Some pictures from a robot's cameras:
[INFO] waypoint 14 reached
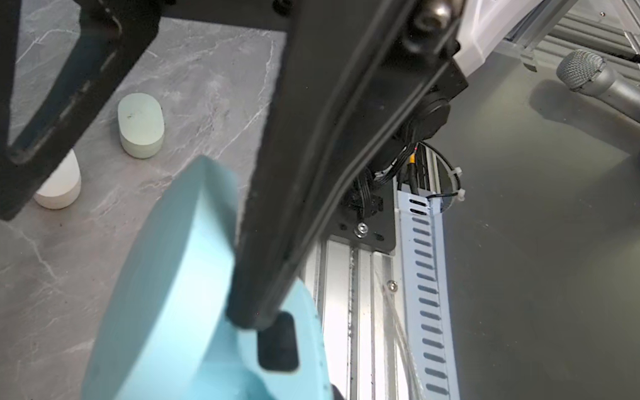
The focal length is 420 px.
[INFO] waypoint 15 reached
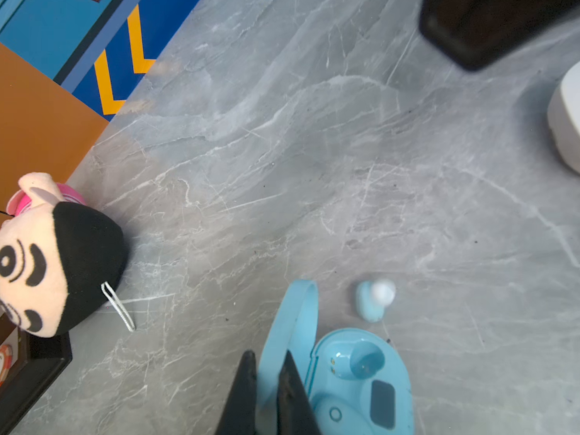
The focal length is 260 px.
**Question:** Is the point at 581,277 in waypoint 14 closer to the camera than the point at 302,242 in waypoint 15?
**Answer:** no

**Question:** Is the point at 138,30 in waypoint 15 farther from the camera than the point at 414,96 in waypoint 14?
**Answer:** yes

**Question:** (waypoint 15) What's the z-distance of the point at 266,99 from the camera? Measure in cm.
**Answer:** 26.4

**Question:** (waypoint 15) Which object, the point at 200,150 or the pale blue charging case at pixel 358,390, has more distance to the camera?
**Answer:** point at 200,150

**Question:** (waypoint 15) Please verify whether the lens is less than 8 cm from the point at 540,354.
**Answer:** no

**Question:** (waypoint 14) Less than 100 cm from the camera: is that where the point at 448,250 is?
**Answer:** yes

